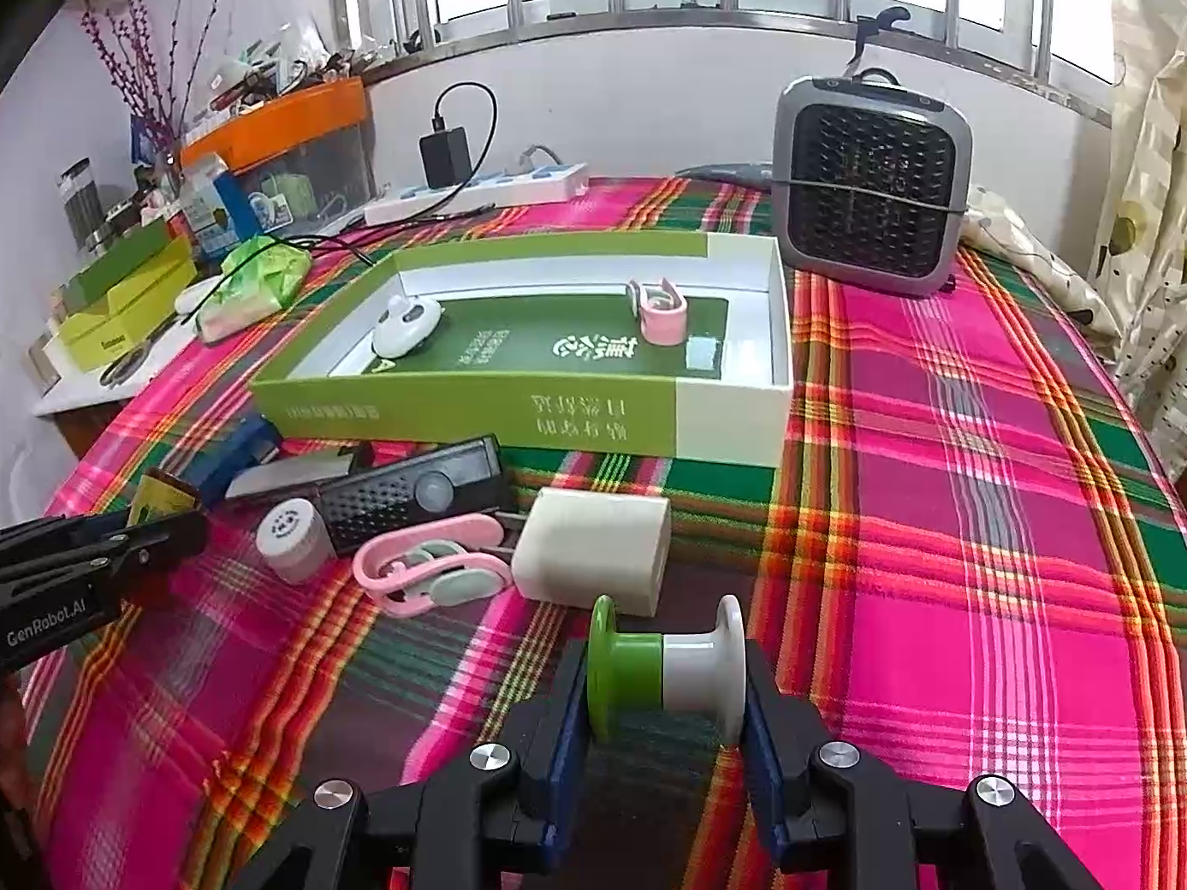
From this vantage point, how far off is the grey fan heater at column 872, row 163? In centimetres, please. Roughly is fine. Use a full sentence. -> In this image, the depth of the grey fan heater at column 872, row 163 is roughly 22 cm.
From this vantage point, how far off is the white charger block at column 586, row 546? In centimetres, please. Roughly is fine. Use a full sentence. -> In this image, the depth of the white charger block at column 586, row 546 is roughly 14 cm.
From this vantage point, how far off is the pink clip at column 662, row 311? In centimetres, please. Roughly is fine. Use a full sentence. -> In this image, the depth of the pink clip at column 662, row 311 is roughly 22 cm.
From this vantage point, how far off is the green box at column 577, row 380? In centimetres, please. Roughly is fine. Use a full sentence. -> In this image, the depth of the green box at column 577, row 380 is roughly 17 cm.
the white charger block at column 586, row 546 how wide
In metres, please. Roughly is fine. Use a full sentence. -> From the image, the width of the white charger block at column 586, row 546 is estimated at 0.04 m.
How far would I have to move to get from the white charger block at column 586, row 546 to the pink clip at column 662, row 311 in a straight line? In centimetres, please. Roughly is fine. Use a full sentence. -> The pink clip at column 662, row 311 lies at a distance from the white charger block at column 586, row 546 of about 13 cm.
